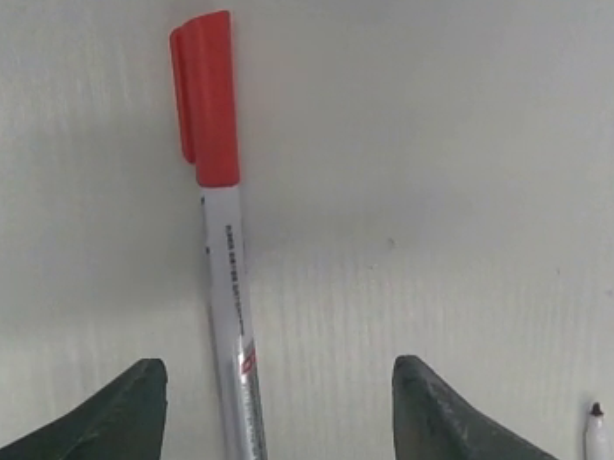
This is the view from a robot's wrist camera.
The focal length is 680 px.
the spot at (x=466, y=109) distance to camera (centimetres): 19.4
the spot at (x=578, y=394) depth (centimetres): 22.9
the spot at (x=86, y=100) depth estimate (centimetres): 16.5
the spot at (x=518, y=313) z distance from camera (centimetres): 21.5
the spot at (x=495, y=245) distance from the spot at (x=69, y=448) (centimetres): 14.8
